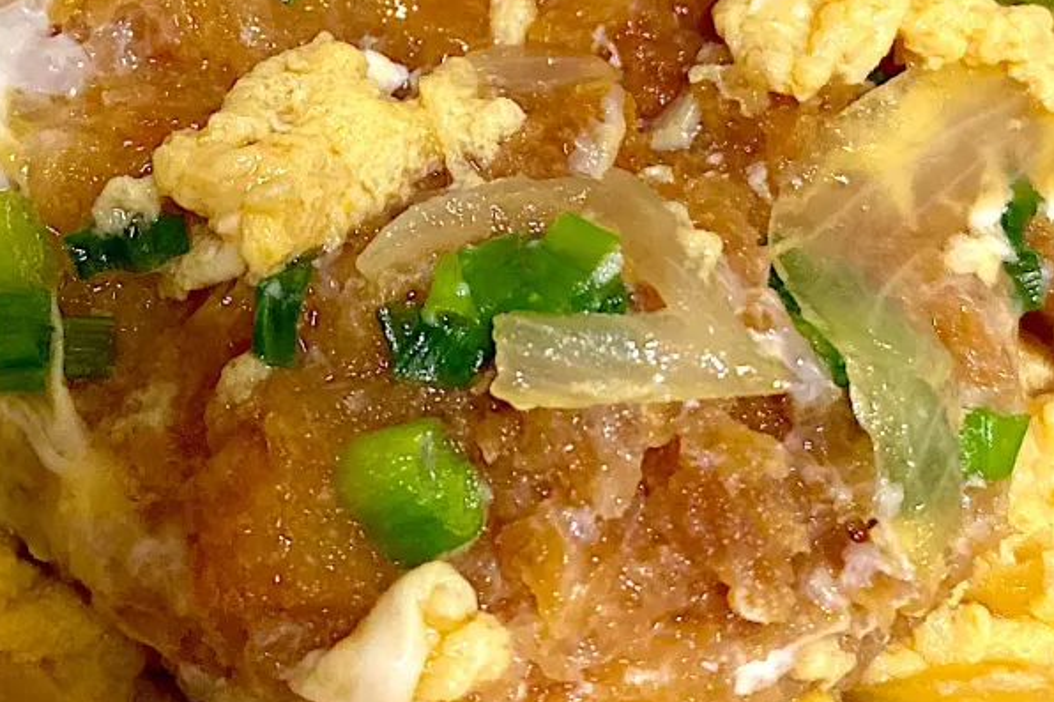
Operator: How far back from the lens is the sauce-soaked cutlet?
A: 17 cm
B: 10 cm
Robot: A
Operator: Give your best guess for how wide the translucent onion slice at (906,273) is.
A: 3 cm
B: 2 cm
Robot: B
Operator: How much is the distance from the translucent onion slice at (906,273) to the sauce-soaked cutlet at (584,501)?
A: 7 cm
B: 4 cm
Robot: B
